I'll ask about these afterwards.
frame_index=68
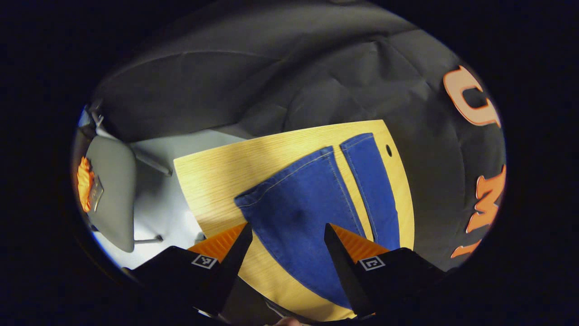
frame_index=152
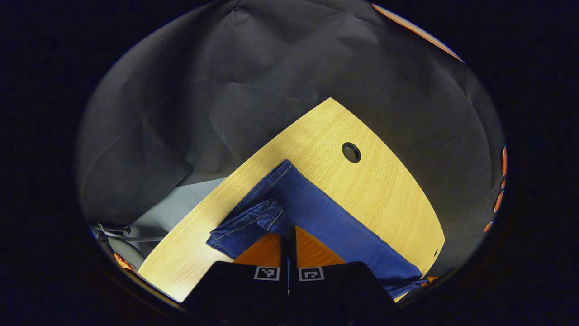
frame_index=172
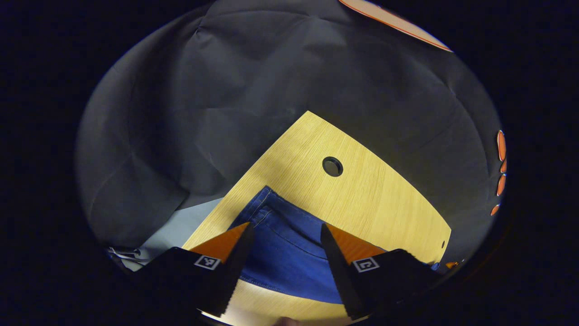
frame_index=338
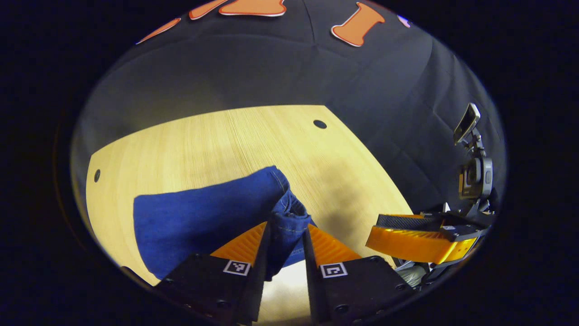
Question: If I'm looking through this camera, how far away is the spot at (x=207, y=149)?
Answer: ~30.6 centimetres

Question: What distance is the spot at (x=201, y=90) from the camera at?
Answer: ~30.6 centimetres

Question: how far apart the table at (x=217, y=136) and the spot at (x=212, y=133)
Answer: ~1.8 centimetres

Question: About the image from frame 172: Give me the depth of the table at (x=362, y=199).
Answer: ~24.7 centimetres

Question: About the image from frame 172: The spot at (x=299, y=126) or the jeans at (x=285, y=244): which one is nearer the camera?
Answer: the jeans at (x=285, y=244)

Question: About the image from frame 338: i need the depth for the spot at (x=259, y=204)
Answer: ~25.3 centimetres

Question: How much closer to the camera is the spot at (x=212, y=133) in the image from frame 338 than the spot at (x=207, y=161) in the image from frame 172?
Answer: 21.2 centimetres

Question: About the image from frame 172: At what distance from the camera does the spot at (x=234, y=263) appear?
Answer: ~7.3 centimetres

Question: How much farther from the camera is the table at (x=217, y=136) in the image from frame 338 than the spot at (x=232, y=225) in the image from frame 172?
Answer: 16.9 centimetres

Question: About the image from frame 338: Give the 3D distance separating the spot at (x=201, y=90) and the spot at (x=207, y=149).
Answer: ~21.0 centimetres

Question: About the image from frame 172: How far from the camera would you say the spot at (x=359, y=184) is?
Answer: ~26.4 centimetres

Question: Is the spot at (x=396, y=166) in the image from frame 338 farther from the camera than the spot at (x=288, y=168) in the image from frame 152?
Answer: yep

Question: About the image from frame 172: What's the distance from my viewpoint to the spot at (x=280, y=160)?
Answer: ~24.9 centimetres

